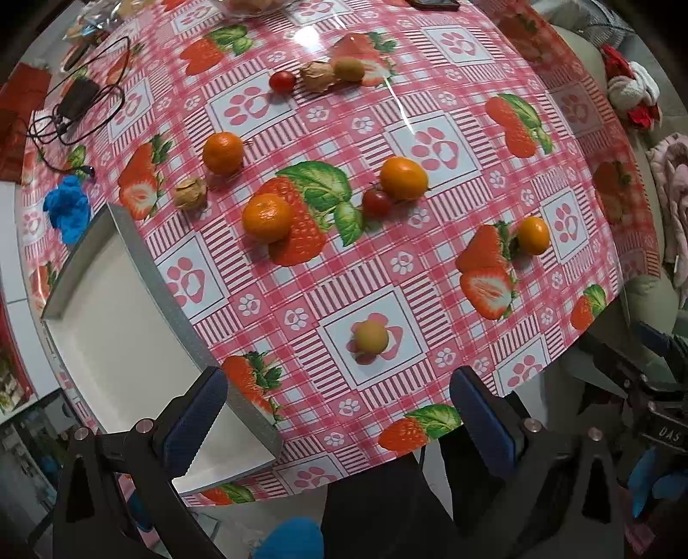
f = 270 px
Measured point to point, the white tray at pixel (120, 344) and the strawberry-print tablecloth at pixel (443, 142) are 14.8 inches apart.
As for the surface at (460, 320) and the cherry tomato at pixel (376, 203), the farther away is the surface at (460, 320).
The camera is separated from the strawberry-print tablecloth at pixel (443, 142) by 7.6 inches.
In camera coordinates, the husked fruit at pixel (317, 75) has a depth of 6.6 inches.
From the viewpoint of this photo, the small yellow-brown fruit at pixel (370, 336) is 7.7 inches away.
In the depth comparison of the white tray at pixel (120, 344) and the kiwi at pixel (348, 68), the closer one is the kiwi.
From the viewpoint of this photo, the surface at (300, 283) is 8.2 inches away.
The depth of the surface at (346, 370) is 8.6 inches.
